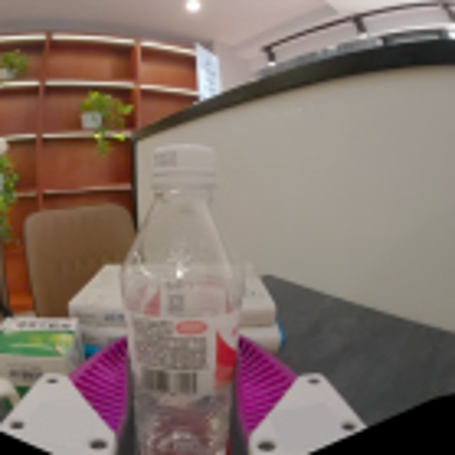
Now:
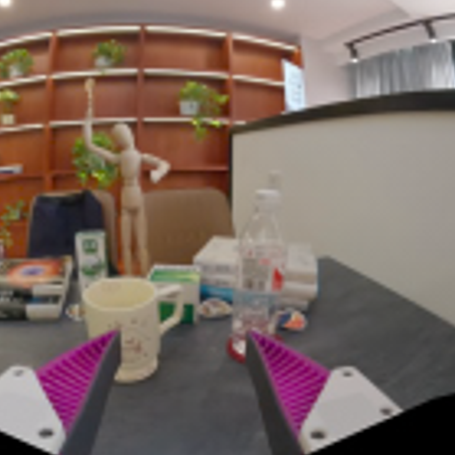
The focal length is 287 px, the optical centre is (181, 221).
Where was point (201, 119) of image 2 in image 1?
[104, 132]
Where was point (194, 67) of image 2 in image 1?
[99, 77]
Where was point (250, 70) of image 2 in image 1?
[158, 79]
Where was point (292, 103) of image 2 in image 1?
[206, 93]
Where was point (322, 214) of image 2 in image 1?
[254, 220]
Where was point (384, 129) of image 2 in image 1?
[340, 98]
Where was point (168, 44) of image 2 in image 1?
[74, 53]
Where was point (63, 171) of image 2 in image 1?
out of view
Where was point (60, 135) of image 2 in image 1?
out of view
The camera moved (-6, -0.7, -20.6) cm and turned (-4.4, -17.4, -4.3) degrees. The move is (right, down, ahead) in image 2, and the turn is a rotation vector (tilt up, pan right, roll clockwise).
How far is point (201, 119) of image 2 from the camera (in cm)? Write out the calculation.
Same point in image 1: (104, 132)
Lens distortion: too large to triangulate
Depth by eye ≈ 227.3 cm
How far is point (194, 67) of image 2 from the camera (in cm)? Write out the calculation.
Same point in image 1: (99, 77)
Lens distortion: too large to triangulate
Depth by eye ≈ 239.8 cm
